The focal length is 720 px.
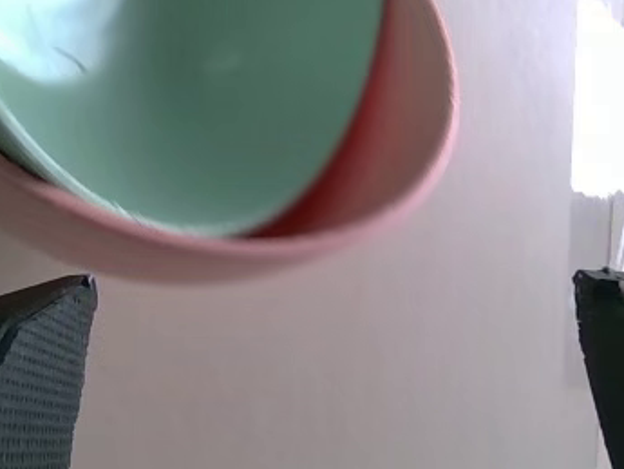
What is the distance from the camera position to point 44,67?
15.0 cm

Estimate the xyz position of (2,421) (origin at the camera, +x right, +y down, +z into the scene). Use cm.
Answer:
(-3.1, 1.9, 7.0)

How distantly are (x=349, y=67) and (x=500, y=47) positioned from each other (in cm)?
15.4

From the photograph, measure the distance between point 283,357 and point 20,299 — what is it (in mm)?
146

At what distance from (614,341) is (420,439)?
0.188 metres

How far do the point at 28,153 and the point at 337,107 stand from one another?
93 mm

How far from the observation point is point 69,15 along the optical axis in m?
0.156

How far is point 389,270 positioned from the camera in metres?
0.263

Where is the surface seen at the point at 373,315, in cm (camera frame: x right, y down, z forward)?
(2.1, 2.9, 25.7)

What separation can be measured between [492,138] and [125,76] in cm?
18.3

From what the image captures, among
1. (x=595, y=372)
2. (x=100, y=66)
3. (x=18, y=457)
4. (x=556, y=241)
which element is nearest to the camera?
(x=18, y=457)

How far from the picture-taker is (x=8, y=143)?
9.6cm

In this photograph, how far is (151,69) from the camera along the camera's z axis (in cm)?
17.0

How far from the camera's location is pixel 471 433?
0.289 meters

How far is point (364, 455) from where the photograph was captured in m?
0.252

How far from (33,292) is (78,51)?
0.277 ft

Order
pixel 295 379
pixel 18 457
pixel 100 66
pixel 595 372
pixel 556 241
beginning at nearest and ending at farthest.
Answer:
pixel 18 457 < pixel 595 372 < pixel 100 66 < pixel 295 379 < pixel 556 241

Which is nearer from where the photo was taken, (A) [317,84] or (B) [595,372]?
(B) [595,372]

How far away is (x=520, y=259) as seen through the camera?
312 mm

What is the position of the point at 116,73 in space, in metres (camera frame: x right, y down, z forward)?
(-0.046, -0.038, 0.164)

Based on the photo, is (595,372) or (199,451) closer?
(595,372)

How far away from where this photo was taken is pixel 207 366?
0.685 ft
